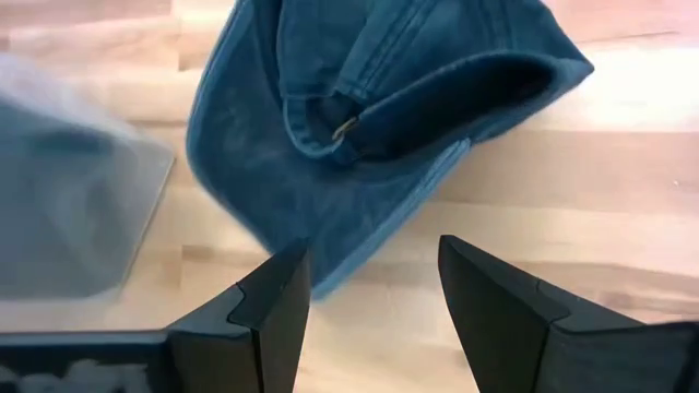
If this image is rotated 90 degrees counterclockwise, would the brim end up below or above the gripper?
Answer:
Below
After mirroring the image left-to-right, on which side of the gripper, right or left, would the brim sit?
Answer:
Right
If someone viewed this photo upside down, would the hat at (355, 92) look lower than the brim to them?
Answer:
Yes
